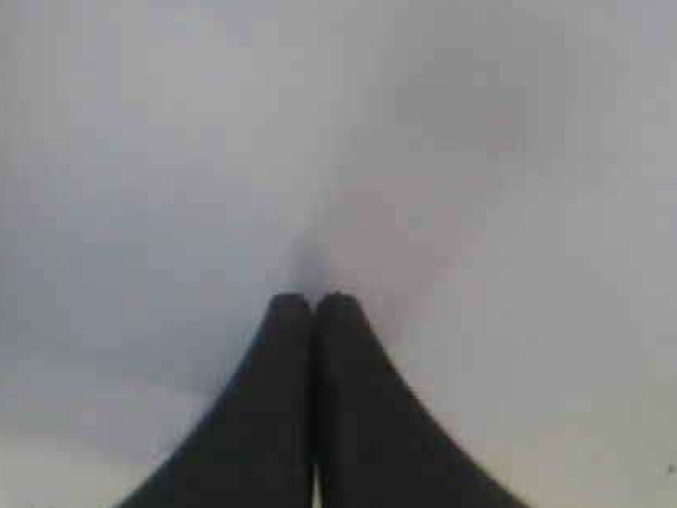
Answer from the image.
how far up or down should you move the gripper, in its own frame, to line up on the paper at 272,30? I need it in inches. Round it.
Up 2 inches.
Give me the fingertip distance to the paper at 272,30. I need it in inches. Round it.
About 2 inches.
